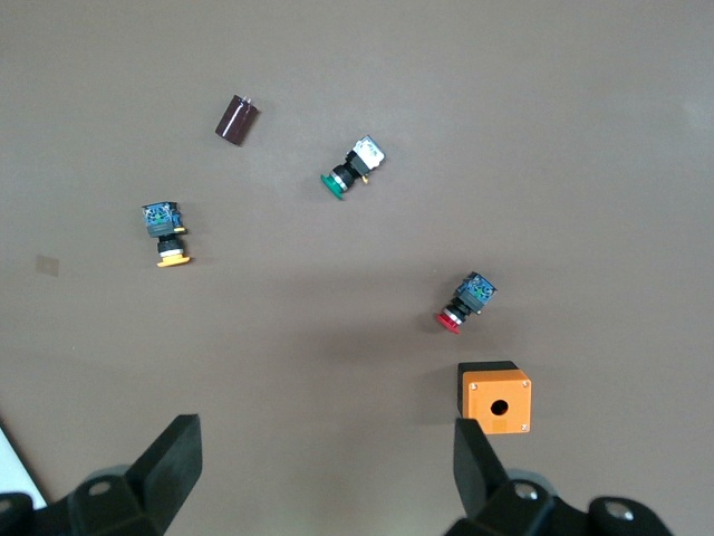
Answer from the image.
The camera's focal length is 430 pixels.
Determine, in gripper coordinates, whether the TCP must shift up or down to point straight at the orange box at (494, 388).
Go down.
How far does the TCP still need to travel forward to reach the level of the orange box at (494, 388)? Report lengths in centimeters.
Around 35 centimeters to go.
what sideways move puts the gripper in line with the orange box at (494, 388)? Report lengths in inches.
Should be 7 inches right.
